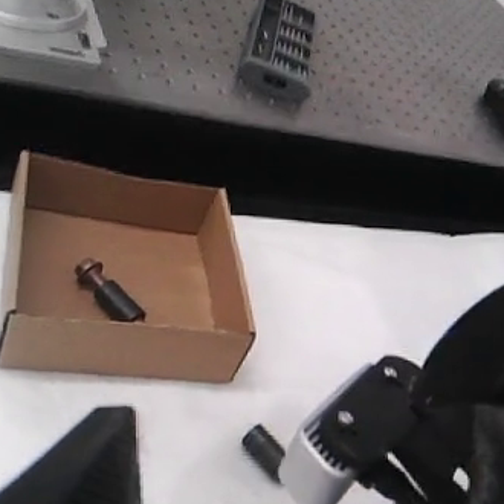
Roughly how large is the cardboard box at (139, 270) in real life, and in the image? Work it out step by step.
Physical span ≈ 15.4 cm
Opposite edges: (7, 259), (244, 280)
Span in the image = √((244 - 7)² + (280 - 259)²) = 238 px
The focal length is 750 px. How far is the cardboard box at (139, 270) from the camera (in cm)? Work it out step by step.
Distance from the camera = focal length × physical span / span in the image = 750 × 15.4 / 238 = 48.5 cm
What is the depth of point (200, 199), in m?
0.587
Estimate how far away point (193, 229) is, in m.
0.607
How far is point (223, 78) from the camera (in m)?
0.709
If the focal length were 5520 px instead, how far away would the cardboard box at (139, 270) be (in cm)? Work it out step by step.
Distance from the camera = focal length × physical span / span in the image = 5520 × 15.4 / 238 = 357.2 cm
